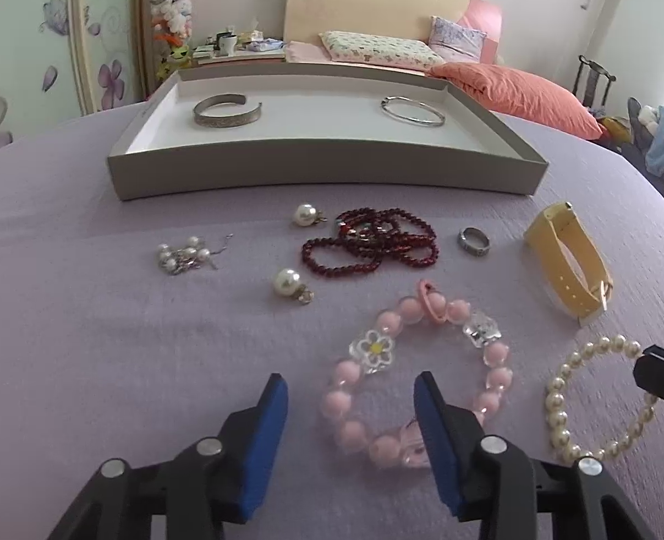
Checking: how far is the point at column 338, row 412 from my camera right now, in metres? The depth is 0.116 metres.
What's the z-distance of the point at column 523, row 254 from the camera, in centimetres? 19.9 centimetres.
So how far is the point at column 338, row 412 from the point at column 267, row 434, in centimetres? It comes to 3.7 centimetres.
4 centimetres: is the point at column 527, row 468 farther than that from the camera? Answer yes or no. yes
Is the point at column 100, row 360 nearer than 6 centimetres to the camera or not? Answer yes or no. no
